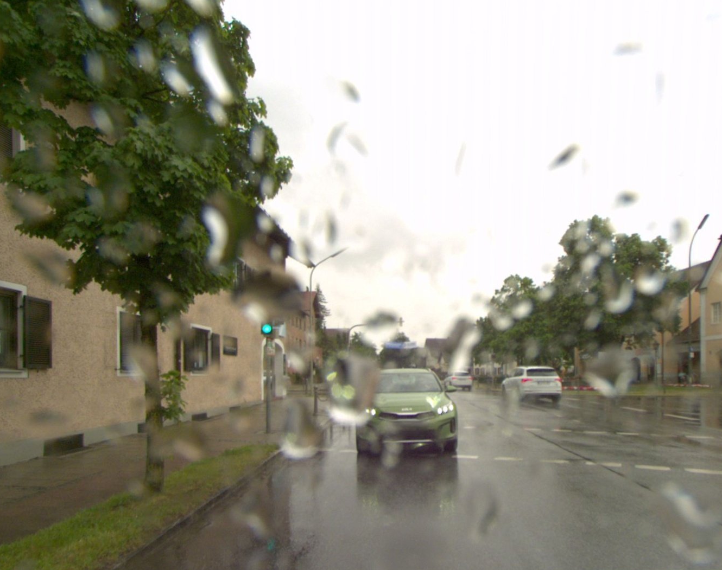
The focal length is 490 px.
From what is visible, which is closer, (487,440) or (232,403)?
(487,440)

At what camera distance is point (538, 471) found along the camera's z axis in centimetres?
709

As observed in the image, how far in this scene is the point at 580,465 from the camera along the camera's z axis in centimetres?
744

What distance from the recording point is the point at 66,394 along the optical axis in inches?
351

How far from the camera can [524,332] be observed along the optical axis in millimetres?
53768

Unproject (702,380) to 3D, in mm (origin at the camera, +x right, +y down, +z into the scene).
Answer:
(27677, 7599, 37082)

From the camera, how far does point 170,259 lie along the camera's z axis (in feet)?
16.0

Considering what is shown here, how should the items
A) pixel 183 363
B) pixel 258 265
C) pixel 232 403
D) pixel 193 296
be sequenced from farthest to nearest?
pixel 258 265 → pixel 232 403 → pixel 183 363 → pixel 193 296

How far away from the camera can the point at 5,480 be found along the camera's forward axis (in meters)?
7.11

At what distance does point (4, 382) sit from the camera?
301 inches

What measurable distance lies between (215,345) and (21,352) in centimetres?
734

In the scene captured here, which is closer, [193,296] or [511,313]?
[193,296]

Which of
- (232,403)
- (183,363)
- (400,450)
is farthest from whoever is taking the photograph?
(232,403)

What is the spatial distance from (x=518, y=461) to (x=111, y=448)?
7.86 meters

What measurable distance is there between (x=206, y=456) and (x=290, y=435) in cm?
308

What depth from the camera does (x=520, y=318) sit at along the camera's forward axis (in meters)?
56.1

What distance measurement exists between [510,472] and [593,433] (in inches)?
200

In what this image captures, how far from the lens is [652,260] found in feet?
117

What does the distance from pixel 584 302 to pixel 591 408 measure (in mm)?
19761

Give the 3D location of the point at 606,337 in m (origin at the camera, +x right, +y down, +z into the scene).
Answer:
(18.74, 3.97, 36.10)

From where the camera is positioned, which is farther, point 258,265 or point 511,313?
point 511,313

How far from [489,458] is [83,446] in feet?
24.3

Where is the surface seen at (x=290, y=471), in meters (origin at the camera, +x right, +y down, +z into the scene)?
(-1.14, 3.06, 7.81)
